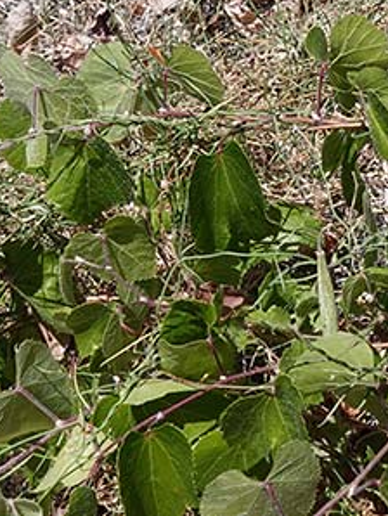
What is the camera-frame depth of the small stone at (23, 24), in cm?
220.5
